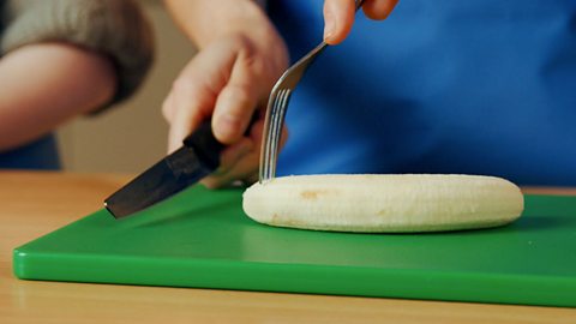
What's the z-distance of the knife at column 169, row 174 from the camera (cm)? roughly 88.0 cm
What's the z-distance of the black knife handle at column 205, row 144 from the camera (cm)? roughly 93.0 cm
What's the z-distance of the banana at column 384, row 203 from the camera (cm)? roughly 77.6 cm
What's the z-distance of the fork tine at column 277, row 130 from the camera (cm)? roughly 88.4 cm
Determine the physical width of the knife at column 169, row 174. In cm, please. roughly 2.1 cm
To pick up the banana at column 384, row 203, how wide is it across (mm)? roughly 30 mm
